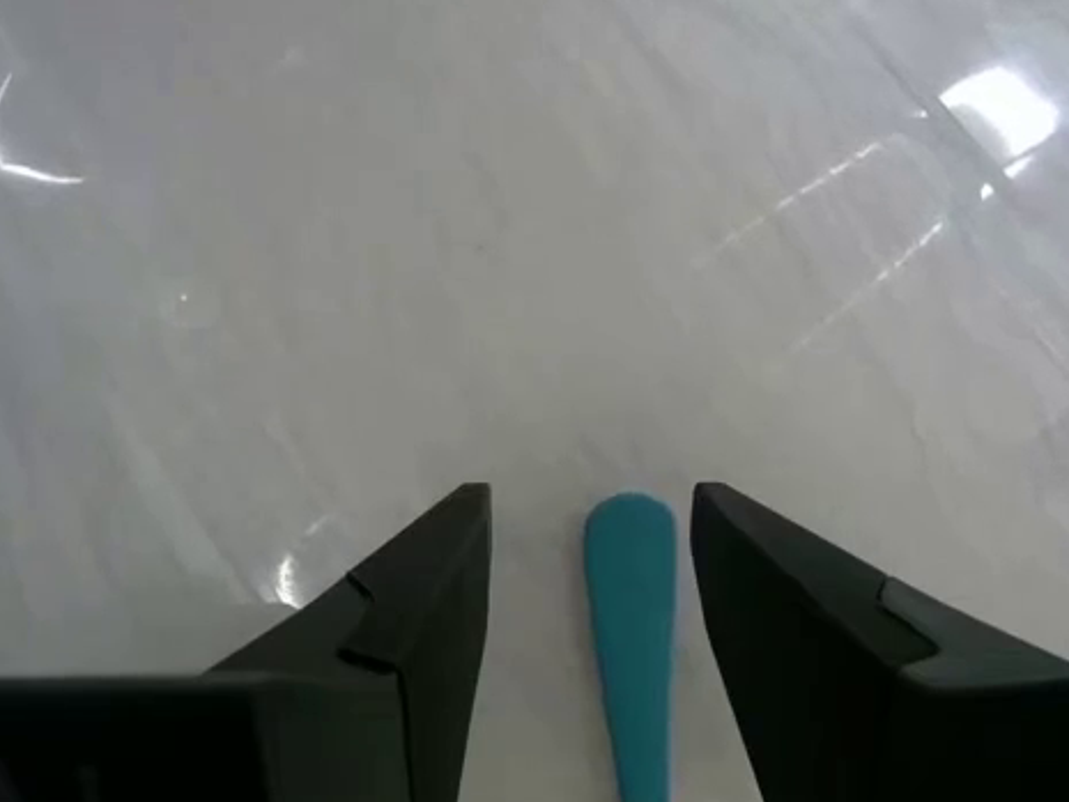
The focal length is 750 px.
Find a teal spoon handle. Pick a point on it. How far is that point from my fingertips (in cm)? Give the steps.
Where the fingertips would meet: at (611, 523), depth ≈ 10.9 cm
Teal spoon handle: at (628, 607), depth ≈ 13.9 cm
Ahead = object depth - fingertip depth = 13.9 - 10.9 = 3.0 cm
Right of the fingertips ≈ 0.6 cm
Down from the fingertips ≈ 2.1 cm
Straight-line distance = √(ahead² + right² + down²) = √(3.0² + 0.6² + 2.1²) = 3.7 cm
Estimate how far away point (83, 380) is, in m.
0.139
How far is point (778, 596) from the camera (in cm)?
8.0
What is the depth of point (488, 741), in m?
0.132
